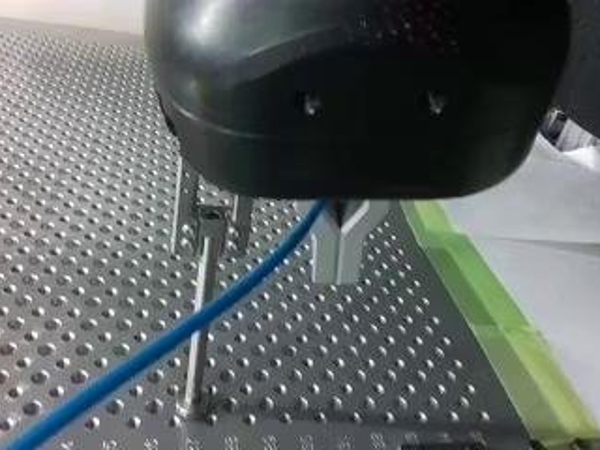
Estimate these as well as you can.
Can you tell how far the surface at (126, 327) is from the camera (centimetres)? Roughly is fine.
Maybe 35 centimetres.

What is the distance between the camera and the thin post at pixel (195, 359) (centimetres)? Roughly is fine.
Its depth is about 28 centimetres.

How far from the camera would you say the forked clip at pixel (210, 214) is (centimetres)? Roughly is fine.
24 centimetres or so.

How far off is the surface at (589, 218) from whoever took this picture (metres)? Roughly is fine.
0.60 metres or so.

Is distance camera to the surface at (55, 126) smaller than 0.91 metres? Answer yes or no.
yes

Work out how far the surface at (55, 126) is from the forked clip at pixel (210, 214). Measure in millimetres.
About 368 millimetres apart.

